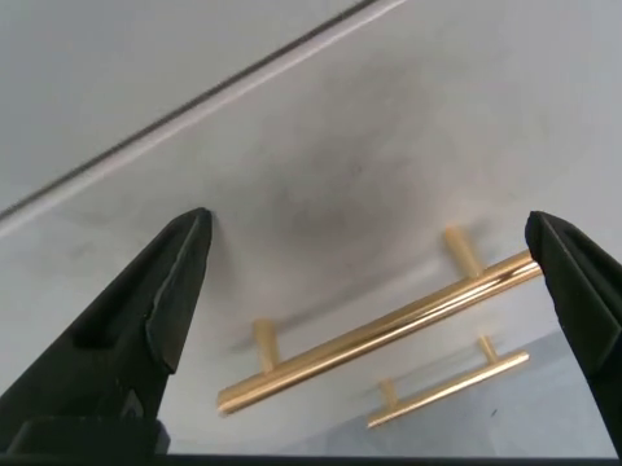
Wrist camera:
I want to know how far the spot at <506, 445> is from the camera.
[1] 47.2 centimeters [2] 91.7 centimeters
1
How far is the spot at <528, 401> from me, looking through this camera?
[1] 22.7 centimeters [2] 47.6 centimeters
2
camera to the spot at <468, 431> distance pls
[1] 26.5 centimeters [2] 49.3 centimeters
2
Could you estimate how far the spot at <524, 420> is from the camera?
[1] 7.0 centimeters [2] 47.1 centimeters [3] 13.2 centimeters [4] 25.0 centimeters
2
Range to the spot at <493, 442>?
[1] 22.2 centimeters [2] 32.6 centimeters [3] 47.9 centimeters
3
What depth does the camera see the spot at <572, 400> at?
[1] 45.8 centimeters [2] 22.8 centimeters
1
